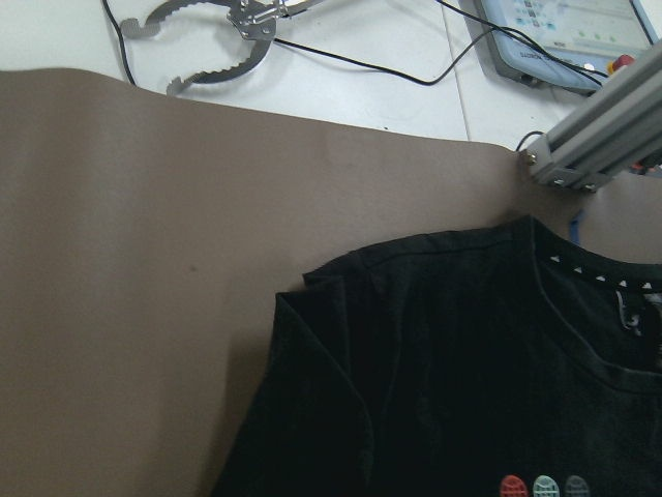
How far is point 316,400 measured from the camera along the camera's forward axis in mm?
241

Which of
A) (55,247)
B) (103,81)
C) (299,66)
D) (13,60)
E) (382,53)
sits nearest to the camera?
(55,247)

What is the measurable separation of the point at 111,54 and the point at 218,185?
226 millimetres

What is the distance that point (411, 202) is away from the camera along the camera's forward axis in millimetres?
333

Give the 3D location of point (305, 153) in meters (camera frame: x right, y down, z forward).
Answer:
(-0.017, -0.065, 0.319)

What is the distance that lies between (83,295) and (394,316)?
16.8cm

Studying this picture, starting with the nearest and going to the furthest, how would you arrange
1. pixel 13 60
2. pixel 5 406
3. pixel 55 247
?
pixel 5 406 → pixel 55 247 → pixel 13 60

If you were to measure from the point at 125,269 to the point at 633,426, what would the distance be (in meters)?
0.330

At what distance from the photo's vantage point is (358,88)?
505 millimetres

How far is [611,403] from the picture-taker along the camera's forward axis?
31.5 cm

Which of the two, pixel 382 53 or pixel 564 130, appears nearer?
pixel 564 130

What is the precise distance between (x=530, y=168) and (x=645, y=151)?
0.255 feet

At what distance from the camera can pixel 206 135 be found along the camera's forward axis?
299 millimetres

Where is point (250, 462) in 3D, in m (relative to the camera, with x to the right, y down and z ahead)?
(-0.039, 0.101, 0.230)

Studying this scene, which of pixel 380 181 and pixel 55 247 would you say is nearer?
pixel 55 247

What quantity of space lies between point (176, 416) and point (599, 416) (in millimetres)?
260

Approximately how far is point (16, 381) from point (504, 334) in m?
0.270

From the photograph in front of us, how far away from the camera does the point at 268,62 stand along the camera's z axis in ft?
1.562

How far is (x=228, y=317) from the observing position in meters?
0.260

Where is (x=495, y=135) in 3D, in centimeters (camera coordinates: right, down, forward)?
(18.6, -13.1, 54.3)

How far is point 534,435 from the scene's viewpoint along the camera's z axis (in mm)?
287

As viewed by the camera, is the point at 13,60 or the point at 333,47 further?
the point at 333,47

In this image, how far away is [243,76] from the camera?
1.501 feet
